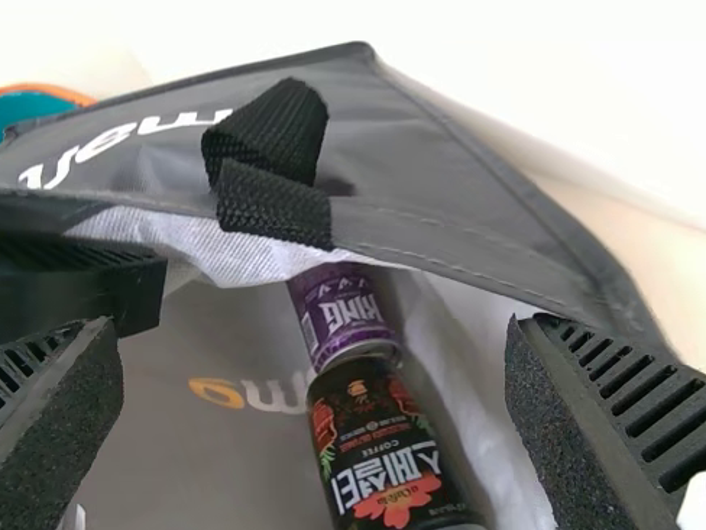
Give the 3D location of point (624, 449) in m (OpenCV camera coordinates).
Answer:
(0.036, 0.024, 0.073)

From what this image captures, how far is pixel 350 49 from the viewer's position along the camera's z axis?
1.506 feet

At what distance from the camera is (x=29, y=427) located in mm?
79

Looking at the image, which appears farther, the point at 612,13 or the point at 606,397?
the point at 612,13

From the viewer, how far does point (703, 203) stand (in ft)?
1.18

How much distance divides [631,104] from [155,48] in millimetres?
603

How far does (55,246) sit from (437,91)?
13.86 inches

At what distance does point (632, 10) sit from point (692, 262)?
163mm

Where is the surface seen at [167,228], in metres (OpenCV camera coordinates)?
(-0.054, -0.011, 0.166)

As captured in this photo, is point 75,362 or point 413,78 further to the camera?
point 413,78

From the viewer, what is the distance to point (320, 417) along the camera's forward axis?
0.30 meters

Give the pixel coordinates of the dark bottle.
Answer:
(395, 453)

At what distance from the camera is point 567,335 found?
104mm

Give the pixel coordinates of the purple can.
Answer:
(345, 312)

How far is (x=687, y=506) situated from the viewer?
6.2cm

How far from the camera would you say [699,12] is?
0.28m

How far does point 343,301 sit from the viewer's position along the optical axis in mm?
340

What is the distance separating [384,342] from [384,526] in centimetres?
10.4
